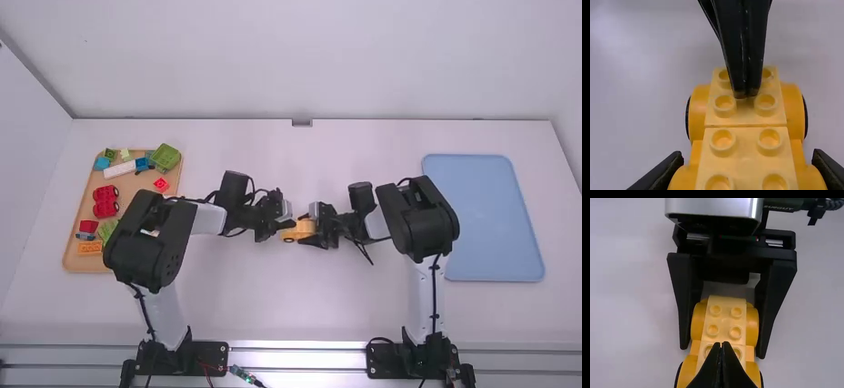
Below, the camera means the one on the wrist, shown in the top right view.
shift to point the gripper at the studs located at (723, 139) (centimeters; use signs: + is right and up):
(-1.0, +2.2)
